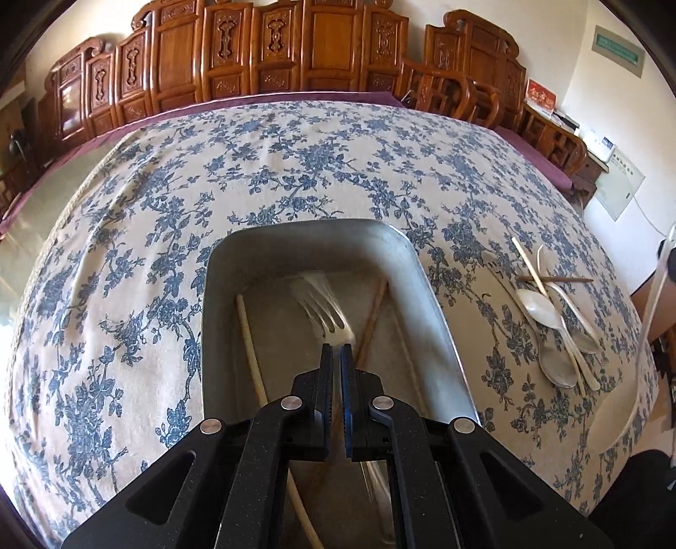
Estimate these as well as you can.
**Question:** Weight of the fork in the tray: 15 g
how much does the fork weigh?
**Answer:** The fork in the tray weighs 15 g.

**Question:** How far from the camera would you say the blue floral tablecloth at x=296, y=169 is? (in m)
**Answer:** 0.287 m

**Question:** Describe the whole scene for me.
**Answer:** A table with a blue and white floral cloth holds a metal tray with a fork and chopsticks in it, and a loose pile of spoons and chopsticks lies to the right. A black gripper comes in from the bottom of the view. Carved wooden seating stands along the back by pale walls.

**Question:** The blue floral tablecloth at x=296, y=169 is how far from the metal tray at x=422, y=281? (in m)
**Answer:** 0.219 m

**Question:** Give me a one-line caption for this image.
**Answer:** A black two-fingered gripper reaches over a metal tray holding a fork and chopsticks, on a table with a floral cloth.

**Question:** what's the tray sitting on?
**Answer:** the floral tablecloth

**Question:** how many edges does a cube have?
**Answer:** A cube has 12 edges.

